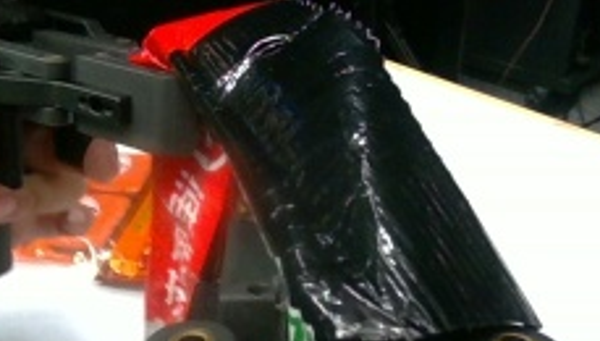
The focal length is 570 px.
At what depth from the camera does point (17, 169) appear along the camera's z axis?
192 millimetres

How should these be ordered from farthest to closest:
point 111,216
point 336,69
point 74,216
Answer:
point 111,216
point 74,216
point 336,69

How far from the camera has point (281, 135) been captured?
95 millimetres

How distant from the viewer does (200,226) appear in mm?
164

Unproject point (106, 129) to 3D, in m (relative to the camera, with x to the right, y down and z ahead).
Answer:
(-0.056, -0.011, 0.161)

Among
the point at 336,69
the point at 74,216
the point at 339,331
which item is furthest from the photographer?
the point at 74,216

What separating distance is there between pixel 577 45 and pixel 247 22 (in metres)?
1.76

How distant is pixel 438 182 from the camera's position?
0.296 ft

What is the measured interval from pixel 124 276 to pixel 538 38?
1.48 metres

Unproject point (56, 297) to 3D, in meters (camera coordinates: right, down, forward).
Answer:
(-0.180, 0.094, 0.402)

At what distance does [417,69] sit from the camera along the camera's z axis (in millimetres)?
1731

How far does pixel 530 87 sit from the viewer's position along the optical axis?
68.58 inches

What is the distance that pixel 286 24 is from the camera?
0.12 metres

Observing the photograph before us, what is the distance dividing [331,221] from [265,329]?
18 mm

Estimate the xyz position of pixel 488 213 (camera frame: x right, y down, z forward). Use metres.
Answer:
(0.144, 0.034, 0.445)

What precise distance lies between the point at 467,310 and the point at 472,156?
0.46 meters

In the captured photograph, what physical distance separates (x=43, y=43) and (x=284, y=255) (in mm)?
149

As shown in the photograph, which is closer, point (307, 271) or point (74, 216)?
point (307, 271)

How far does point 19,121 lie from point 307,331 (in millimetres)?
149

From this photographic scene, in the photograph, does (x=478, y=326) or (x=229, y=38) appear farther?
(x=229, y=38)

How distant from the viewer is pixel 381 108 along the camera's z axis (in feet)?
0.32

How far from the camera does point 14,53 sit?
0.540 ft

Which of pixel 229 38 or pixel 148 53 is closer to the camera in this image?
pixel 229 38
